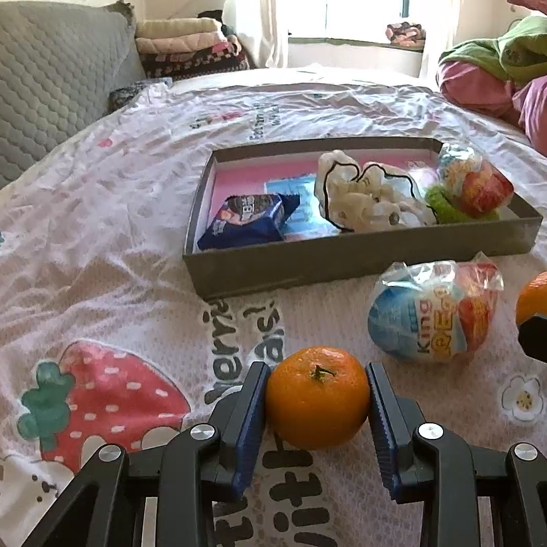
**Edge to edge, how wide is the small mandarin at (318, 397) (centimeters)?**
3.5 cm

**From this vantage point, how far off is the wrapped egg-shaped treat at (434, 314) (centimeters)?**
14.0 cm

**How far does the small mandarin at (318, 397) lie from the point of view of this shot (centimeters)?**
9.5 cm

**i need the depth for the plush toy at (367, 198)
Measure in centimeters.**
21.9 cm

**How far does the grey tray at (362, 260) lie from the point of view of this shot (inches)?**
8.6 in

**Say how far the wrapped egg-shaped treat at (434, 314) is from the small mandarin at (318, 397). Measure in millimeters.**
72 mm

